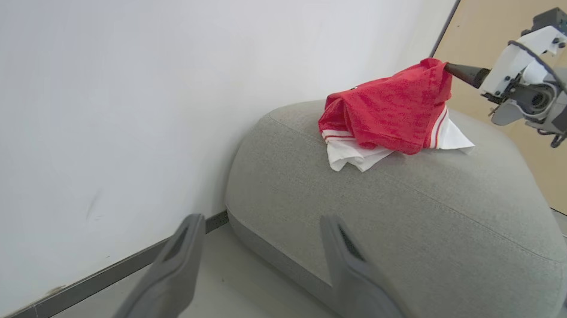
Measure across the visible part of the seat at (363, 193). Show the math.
True span ≈ 54.2 cm
Edges: (245, 134), (565, 295)
Apparent span = √((565 - 245)² + (295 - 134)²) = 358 px
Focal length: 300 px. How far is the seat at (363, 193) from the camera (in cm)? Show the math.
Distance = focal length × true span / apparent span = 300 × 54.2 / 358 = 45.4 cm
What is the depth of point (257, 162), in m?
0.552
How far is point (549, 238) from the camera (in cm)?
38.6
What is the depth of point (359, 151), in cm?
44.8
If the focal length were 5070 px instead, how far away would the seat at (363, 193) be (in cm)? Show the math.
Distance = focal length × true span / apparent span = 5070 × 54.2 / 358 = 767.6 cm
